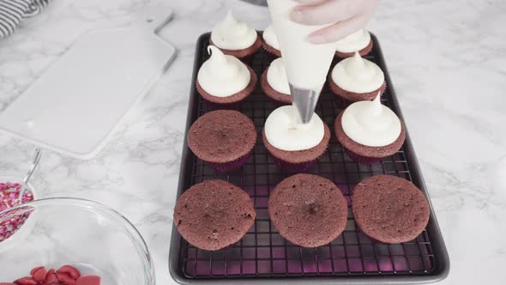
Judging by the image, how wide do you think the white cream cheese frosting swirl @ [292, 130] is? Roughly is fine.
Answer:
6cm
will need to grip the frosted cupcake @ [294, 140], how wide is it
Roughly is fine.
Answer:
6cm
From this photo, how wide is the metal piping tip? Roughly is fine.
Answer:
3cm
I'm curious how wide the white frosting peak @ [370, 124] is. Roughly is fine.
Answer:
6cm
